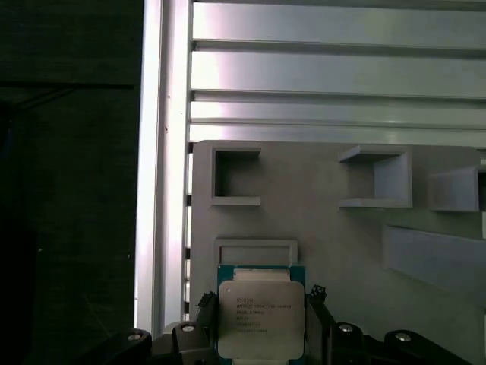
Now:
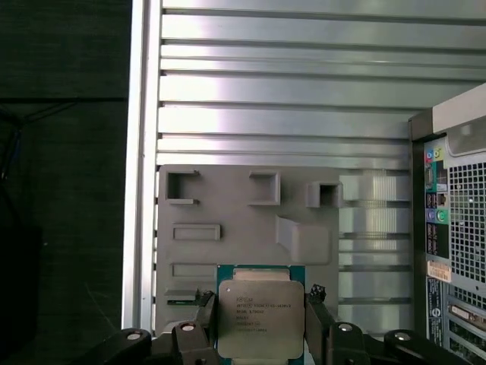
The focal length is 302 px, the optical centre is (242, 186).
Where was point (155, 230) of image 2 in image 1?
[186, 247]
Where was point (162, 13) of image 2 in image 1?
out of view
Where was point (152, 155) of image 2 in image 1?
[180, 128]
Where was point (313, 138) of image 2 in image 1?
[436, 100]
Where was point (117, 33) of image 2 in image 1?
[120, 13]
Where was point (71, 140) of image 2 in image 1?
[69, 132]
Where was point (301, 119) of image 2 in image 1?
[416, 71]
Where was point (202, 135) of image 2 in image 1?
[260, 96]
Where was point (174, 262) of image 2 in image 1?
hidden
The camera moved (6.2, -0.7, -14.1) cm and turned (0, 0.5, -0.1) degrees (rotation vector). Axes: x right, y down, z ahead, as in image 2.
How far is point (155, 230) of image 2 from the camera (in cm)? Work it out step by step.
Same point in image 1: (186, 247)
Lens distortion: small
Corrected for the turn = (186, 247) rotated by (0, -0.5, 0.1) degrees = (183, 247)
Disparity in x = 183 - 155 = 28 px
Pixels from centre = 183 - 242 = -59 px
Depth = (focal length * move right - pixels from centre * move ahead) / disparity = (302 * 6.2 - (-59) * (-14.1)) / 28 = (1872.4 - 831.9) / 28 = 1040.5 / 28 = 37.2 cm
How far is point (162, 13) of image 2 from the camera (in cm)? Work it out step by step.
Same point in image 1: out of view, so can't triangulate
Depth ~ 37.9 cm
